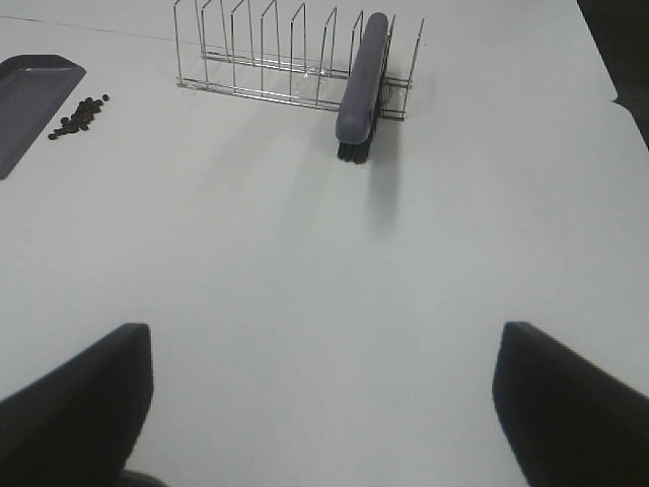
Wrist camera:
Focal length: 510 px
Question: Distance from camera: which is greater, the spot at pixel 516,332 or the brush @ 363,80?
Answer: The brush @ 363,80

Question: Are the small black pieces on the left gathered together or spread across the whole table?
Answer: Gathered together

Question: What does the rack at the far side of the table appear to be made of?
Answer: Metal wire

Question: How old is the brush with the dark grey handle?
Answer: The age of the brush cannot be determined from the photo.

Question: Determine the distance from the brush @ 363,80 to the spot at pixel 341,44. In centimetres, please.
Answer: 30 centimetres

